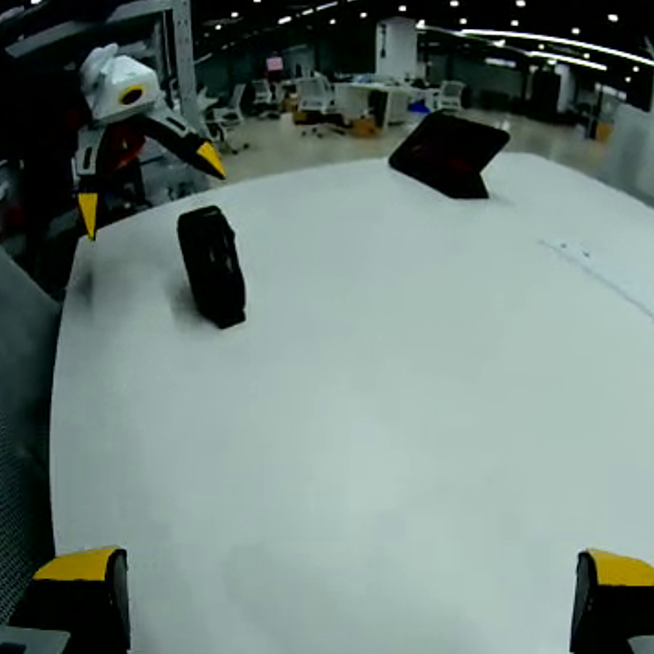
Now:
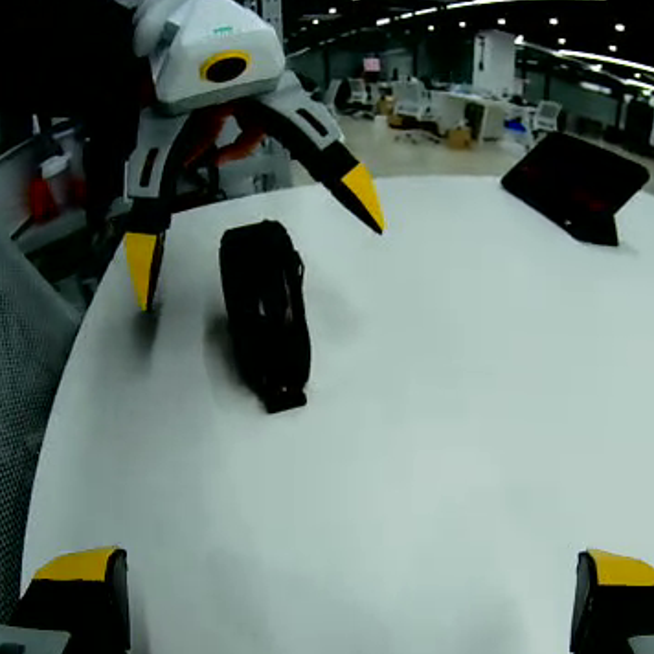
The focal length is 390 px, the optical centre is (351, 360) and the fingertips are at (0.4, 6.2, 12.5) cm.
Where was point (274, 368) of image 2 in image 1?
[223, 310]
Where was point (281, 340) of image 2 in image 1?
[227, 290]
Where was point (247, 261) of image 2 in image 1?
[201, 233]
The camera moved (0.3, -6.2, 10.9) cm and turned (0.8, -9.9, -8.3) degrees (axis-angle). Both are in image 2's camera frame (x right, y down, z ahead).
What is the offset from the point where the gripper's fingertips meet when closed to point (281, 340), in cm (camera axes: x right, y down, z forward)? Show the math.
Match in image 1: (227, 290)
Lens distortion: too large to triangulate
Depth ≈ 22.1 cm
Right of the camera = (x - centre x) × depth / focal length = (281 - 351) × 22.1 / 390 = -4.0 cm
Down from the camera = (y - centre y) × depth / focal length = (340 - 360) × 22.1 / 390 = -1.1 cm
From the fingertips = (right, down, depth) - fingertips = (-4.0, -1.1, 22.1) - (0.4, 6.2, 12.5) = (-4.4, -7.3, 9.6) cm
Would the fingertips close on that exact spot? no
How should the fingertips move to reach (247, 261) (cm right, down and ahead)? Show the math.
Match in image 1: (201, 233)
Lens distortion: too large to triangulate
Depth ≈ 22.0 cm
Right of the camera ≈ -6.2 cm
Down from the camera ≈ -5.9 cm
From the fingertips = (right, down, depth) - fingertips = (-6.2, -5.9, 22.0) - (0.4, 6.2, 12.5) = (-6.6, -12.1, 9.5) cm
Would the fingertips close on that exact spot? no
